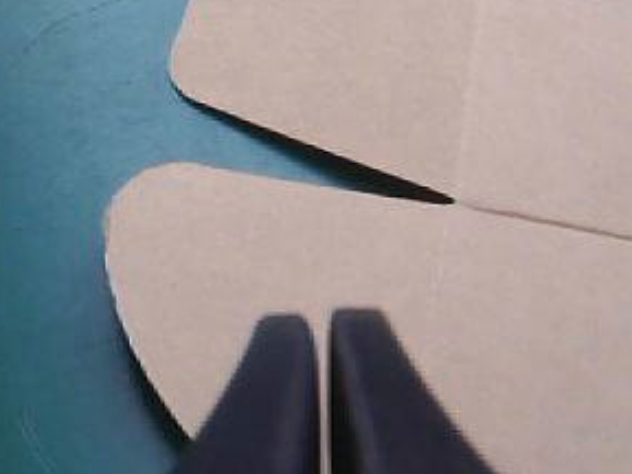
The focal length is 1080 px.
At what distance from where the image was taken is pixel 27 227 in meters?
0.315

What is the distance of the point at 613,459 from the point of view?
0.923ft

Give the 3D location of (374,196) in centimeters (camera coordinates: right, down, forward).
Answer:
(1.7, -1.2, 32.1)

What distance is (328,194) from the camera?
32.2 cm

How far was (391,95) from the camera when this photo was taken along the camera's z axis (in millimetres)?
342

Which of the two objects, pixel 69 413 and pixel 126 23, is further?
pixel 126 23

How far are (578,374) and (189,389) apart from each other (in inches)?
4.01

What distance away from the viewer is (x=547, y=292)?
1.003 ft

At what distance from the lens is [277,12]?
14.17 inches

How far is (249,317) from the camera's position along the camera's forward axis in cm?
30.0

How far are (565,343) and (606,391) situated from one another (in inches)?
0.63

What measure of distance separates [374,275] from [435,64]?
81mm

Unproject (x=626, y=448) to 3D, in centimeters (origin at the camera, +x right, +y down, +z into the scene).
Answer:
(7.8, 5.2, 28.3)

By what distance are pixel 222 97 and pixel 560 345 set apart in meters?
0.127

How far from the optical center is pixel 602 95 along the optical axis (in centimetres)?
34.3

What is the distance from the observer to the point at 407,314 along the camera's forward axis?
302 millimetres

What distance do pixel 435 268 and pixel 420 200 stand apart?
1.03 inches

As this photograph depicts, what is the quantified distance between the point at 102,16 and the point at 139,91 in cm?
3.5

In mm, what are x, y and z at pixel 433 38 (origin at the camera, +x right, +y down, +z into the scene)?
(39, -66, 355)
